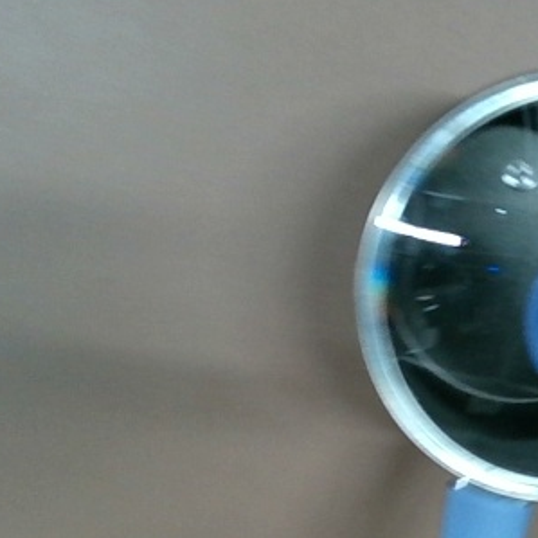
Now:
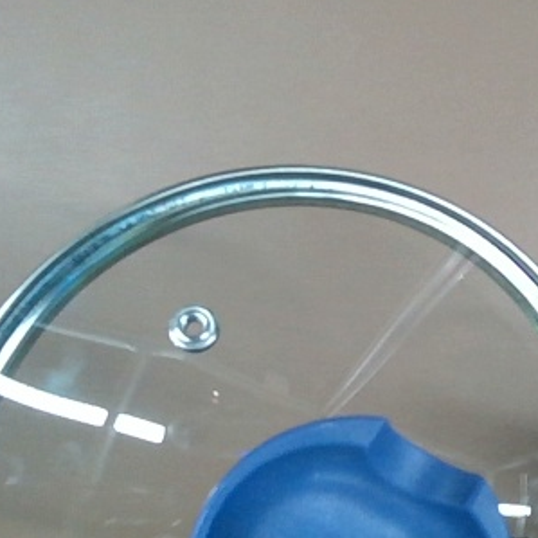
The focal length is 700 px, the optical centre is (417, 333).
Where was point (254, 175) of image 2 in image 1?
moved
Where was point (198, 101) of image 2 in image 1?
out of view
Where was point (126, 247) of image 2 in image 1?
moved
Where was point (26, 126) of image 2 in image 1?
out of view
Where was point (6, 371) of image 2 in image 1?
moved
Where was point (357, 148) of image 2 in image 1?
out of view
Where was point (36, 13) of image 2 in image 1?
out of view
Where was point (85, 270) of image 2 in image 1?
moved
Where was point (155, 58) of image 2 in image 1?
out of view
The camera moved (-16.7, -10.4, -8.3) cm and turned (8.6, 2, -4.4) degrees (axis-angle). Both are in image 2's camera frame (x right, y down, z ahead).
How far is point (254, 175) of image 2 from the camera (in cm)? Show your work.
Same point in image 1: it moved, so can't triangulate
Estimated depth ≈ 18.8 cm
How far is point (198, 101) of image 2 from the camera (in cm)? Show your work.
Same point in image 1: out of view, so can't triangulate
Estimated depth ≈ 40.0 cm
